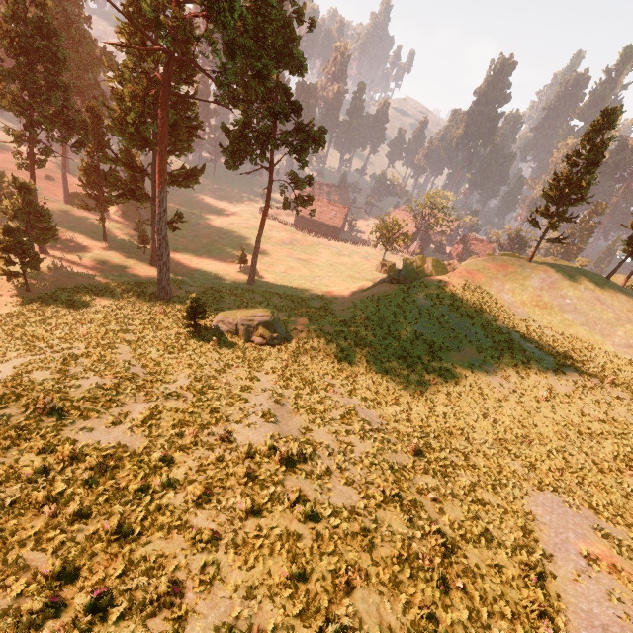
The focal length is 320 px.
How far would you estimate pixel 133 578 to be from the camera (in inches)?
280

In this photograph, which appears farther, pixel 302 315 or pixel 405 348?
pixel 302 315

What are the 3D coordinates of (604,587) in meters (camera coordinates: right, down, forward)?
(8.80, 8.29, 9.66)

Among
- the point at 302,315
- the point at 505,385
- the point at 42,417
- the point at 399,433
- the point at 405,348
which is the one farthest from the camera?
the point at 302,315

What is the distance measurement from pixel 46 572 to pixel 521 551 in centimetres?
1360

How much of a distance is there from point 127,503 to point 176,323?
1884 centimetres

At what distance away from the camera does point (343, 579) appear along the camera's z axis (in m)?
7.73

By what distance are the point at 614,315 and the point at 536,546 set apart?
3289 cm

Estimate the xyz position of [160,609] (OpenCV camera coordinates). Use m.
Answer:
(-3.28, 6.17, 6.66)

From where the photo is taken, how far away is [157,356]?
20438mm

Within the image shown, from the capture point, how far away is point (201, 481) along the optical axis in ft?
33.9

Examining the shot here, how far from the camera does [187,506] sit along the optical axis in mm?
9242

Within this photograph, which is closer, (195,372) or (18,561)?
(18,561)

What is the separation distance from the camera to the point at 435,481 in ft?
44.8

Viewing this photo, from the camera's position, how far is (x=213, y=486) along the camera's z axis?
10.1 m

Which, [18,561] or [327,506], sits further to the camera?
[327,506]

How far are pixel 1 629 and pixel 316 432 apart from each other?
1093 cm

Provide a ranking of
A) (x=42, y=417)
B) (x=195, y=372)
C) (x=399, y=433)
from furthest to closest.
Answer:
(x=195, y=372)
(x=399, y=433)
(x=42, y=417)

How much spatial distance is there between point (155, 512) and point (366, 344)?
20.6 metres

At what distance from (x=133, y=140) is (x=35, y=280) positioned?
53.3 ft

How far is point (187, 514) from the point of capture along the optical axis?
29.5 ft

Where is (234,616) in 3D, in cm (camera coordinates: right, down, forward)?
(-169, 623, 657)

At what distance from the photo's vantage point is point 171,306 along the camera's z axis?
30.2 meters
